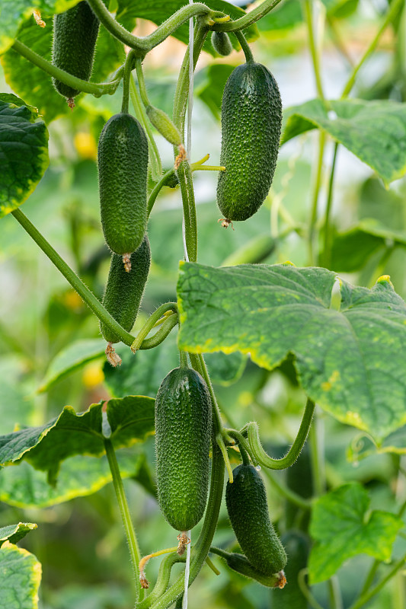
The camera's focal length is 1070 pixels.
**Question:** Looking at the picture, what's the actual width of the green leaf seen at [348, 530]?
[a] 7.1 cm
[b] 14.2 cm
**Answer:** a

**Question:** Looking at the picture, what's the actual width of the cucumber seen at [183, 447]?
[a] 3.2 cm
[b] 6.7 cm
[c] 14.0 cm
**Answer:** a

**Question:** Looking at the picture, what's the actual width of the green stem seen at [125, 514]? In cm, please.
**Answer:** 0.5 cm

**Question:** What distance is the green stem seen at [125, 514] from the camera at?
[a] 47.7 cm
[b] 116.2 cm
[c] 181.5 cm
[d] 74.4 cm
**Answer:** d

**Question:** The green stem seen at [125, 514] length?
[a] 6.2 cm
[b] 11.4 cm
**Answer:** b

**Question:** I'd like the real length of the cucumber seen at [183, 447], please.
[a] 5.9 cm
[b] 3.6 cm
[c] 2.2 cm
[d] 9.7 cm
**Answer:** d

